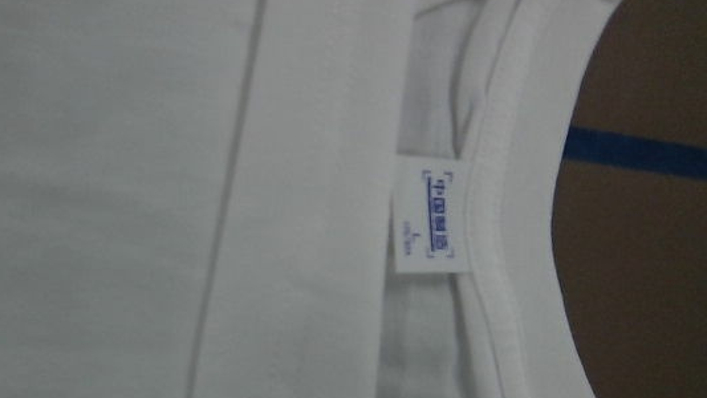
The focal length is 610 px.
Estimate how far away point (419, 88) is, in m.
0.16
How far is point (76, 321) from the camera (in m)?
0.14
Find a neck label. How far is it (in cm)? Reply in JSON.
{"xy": [429, 222], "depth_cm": 15.9}
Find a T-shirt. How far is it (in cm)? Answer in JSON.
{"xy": [59, 273], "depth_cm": 13.4}
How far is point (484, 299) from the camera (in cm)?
16.2
